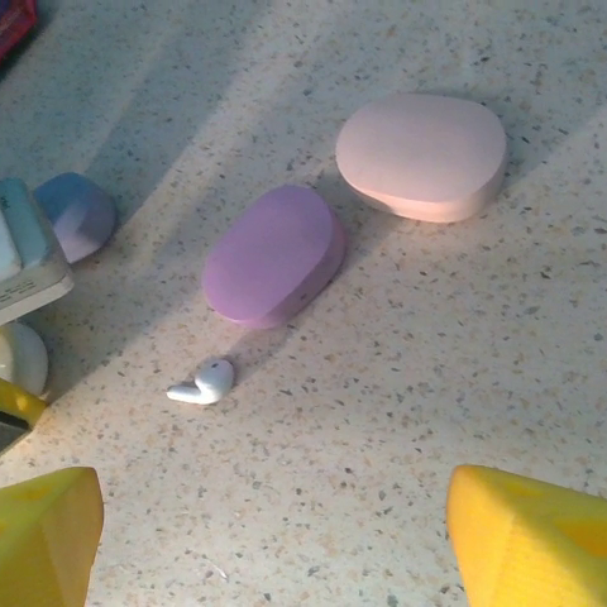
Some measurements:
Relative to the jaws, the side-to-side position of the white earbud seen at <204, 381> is 2.7 centimeters left.
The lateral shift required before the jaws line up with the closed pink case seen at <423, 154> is 5.2 centimeters right.
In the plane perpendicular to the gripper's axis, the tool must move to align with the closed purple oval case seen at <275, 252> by 0.1 centimeters right and 0.9 centimeters up.
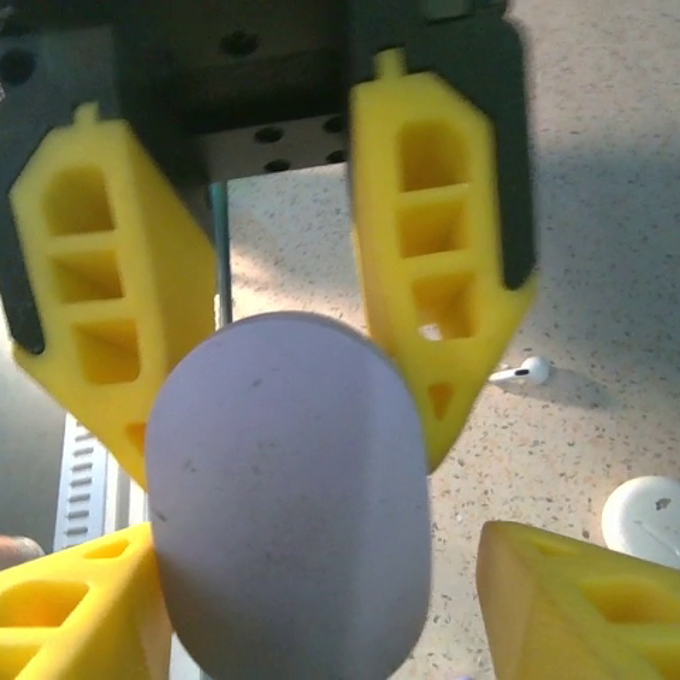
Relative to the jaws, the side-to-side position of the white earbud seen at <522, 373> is 11.0 centimeters right.
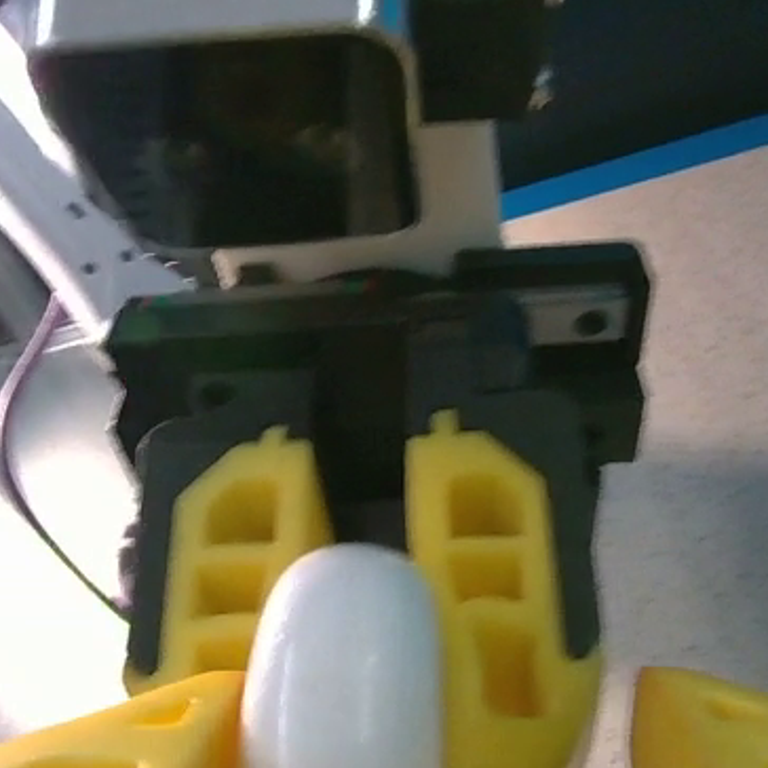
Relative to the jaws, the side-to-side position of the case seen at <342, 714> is 1.0 centimeters left.
